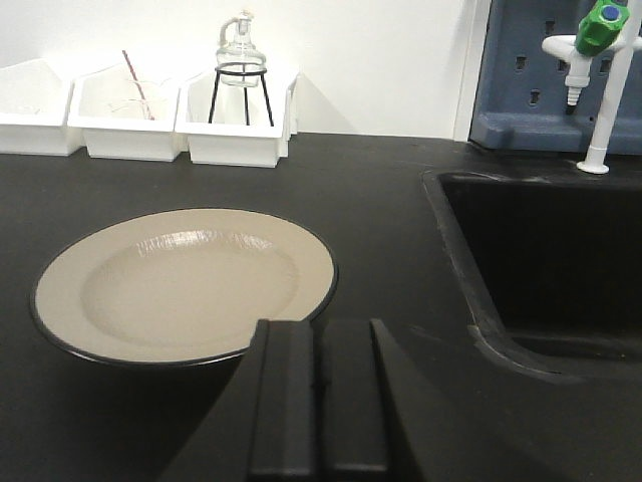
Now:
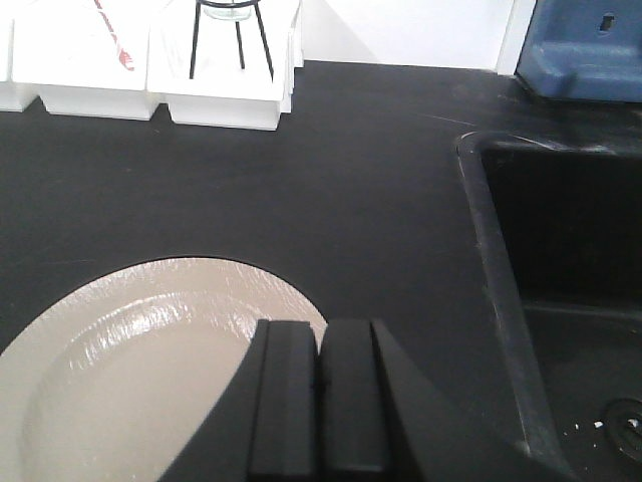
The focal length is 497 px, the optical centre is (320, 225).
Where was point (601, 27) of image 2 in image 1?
[531, 101]
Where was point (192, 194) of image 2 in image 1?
[207, 200]
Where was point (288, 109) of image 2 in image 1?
[285, 154]
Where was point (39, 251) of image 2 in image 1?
[83, 228]
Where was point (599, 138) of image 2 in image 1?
[536, 173]
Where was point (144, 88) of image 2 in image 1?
[172, 130]
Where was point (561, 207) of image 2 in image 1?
[514, 233]
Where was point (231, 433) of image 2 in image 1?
on the gripper
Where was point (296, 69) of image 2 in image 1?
[291, 134]
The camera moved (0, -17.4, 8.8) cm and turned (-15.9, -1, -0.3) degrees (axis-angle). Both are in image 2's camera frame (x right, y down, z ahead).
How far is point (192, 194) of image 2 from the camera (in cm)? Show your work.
Match in image 1: (207, 200)
Lens distortion: small
Corrected for the turn = (207, 200) rotated by (15.9, 1, 0.3) degrees = (211, 56)
Parallax in y = 56 − 194 = -138 px
Pixels from centre = 56 − 225 = -169 px
Depth = (focal length × move down − pixels from centre × move ahead) / parallax = (497 × (-17.4) − (-169) × 8.8) / (-138) = (-8647.8 − (-1487.2)) / (-138) = -7160.6 / (-138) = 51.9 cm
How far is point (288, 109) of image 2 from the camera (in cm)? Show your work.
Match in image 1: (285, 154)
Lens distortion: small
Corrected for the turn = (285, 154) rotated by (15.9, 1, 0.3) degrees = (292, 3)
Parallax in y = 3 − 109 = -106 px
Pixels from centre = 3 − 225 = -222 px
Depth = (focal length × move down − pixels from centre × move ahead) / parallax = (497 × (-17.4) − (-222) × 8.8) / (-106) = (-8647.8 − (-1953.6)) / (-106) = -6694.2 / (-106) = 63.2 cm
